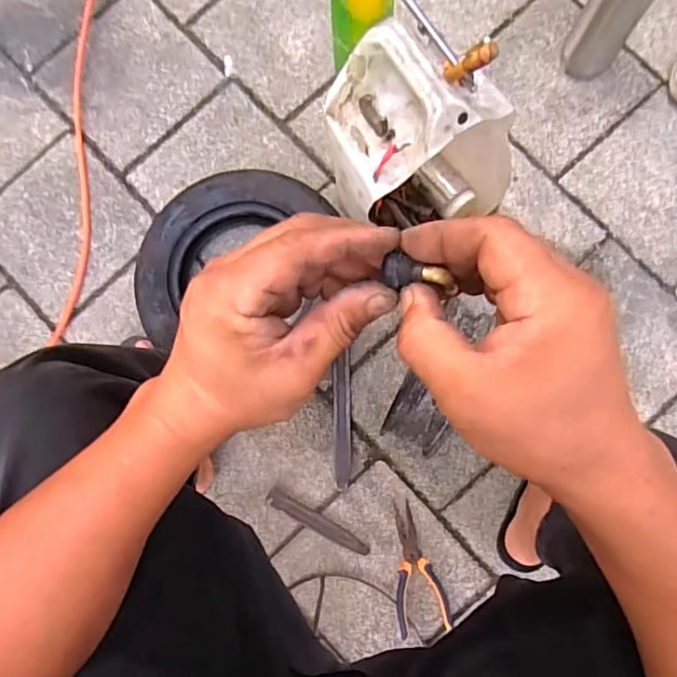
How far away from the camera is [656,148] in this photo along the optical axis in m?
0.89

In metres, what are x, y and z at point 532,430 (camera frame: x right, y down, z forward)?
(0.085, 0.041, 0.238)

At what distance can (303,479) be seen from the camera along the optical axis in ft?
2.73

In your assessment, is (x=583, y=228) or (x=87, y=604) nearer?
(x=87, y=604)

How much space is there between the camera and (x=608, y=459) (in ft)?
0.77

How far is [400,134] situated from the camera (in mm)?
643

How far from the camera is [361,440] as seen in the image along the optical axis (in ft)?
2.76

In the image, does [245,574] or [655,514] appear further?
[245,574]

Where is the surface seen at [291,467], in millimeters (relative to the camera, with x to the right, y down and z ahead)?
(-72, 202, 836)

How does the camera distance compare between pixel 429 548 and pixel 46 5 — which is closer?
pixel 429 548

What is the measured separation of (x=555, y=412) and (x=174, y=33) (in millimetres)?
969

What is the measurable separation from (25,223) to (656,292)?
3.309 ft

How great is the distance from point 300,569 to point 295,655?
350 mm

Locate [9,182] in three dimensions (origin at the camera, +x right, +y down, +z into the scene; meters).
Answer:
(-0.542, -0.255, 0.925)

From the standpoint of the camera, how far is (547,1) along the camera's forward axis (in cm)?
93.4

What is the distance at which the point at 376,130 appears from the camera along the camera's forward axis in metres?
0.64

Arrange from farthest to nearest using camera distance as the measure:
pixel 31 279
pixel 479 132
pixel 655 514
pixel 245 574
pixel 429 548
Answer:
pixel 31 279 > pixel 429 548 > pixel 479 132 > pixel 245 574 > pixel 655 514

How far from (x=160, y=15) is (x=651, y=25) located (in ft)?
2.62

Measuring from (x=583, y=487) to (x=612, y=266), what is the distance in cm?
72.7

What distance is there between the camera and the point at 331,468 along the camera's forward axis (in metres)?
0.83

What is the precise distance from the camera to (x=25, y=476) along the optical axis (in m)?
0.33

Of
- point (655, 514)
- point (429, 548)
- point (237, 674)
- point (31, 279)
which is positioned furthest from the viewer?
point (31, 279)

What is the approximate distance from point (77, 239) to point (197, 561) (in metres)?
0.66
